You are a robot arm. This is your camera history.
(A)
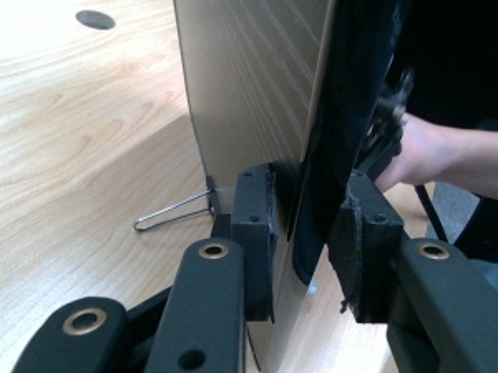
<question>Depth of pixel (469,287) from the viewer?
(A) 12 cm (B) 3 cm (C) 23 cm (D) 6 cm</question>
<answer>D</answer>
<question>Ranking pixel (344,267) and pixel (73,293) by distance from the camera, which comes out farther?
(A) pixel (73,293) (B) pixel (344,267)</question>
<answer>A</answer>
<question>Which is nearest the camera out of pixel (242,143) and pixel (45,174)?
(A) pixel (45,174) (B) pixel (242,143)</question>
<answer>B</answer>
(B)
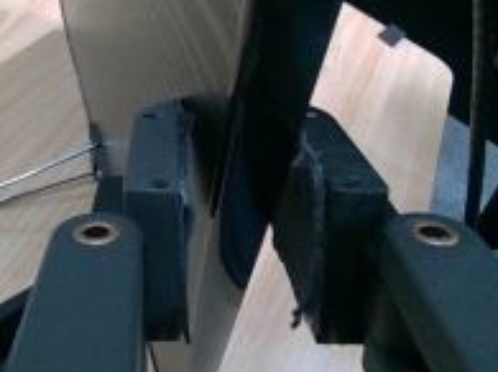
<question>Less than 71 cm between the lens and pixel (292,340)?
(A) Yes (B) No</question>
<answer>A</answer>
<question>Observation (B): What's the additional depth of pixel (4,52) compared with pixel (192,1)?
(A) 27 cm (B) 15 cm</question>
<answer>A</answer>
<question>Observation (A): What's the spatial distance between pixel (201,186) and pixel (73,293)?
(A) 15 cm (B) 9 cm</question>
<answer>A</answer>
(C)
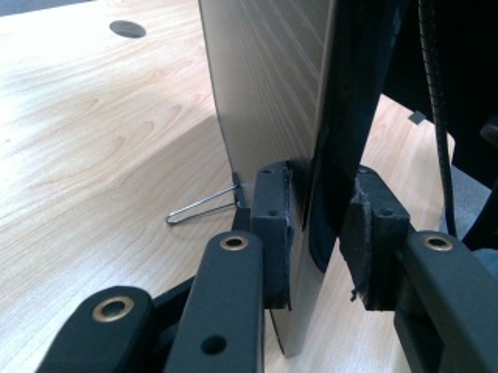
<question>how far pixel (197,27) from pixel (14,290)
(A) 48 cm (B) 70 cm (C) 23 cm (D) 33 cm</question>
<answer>A</answer>
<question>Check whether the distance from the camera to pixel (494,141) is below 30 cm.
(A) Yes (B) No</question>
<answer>B</answer>
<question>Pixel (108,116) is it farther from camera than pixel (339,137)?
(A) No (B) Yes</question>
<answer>B</answer>
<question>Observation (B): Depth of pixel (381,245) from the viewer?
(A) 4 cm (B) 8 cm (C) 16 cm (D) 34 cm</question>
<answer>B</answer>
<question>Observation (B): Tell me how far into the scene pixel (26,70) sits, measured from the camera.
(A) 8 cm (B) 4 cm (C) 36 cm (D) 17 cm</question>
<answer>C</answer>
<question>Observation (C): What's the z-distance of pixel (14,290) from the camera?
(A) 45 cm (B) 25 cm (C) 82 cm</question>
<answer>B</answer>
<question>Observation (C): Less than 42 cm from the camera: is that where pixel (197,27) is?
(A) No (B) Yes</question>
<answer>A</answer>
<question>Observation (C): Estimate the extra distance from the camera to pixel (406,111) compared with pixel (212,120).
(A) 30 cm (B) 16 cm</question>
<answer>B</answer>
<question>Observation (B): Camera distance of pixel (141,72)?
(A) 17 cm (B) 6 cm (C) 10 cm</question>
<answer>A</answer>
